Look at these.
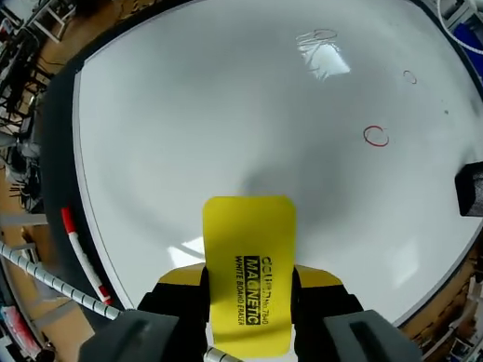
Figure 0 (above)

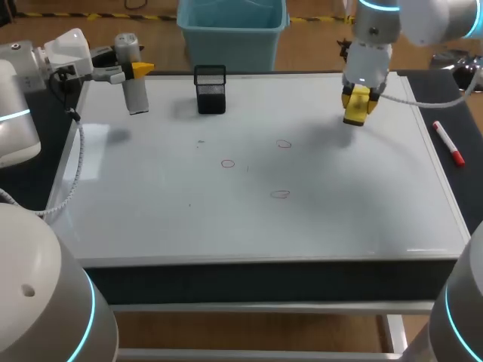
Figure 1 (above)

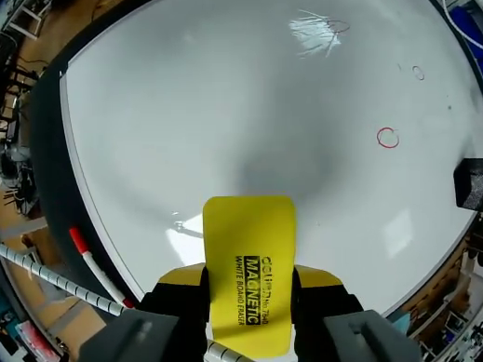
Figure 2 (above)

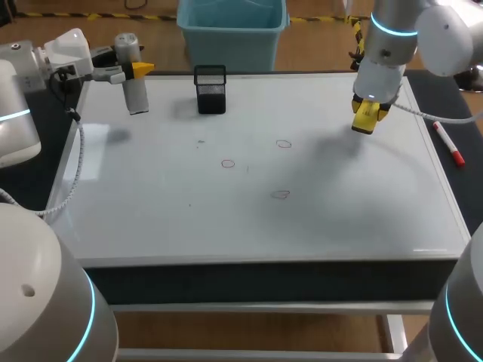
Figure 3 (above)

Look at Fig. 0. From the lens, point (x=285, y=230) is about 9 centimetres away.
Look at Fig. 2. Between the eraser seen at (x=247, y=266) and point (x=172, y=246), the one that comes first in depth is the eraser seen at (x=247, y=266).
